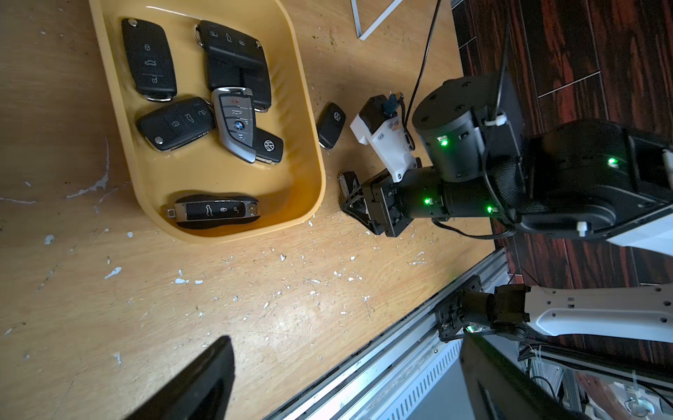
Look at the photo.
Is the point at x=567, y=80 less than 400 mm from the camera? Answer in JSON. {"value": false}
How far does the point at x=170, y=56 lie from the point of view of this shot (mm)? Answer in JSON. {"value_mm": 230}
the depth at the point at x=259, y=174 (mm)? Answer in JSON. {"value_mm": 289}
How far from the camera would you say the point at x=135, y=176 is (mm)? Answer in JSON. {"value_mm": 172}
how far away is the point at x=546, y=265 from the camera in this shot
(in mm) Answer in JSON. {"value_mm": 635}
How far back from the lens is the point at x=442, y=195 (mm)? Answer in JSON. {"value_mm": 252}
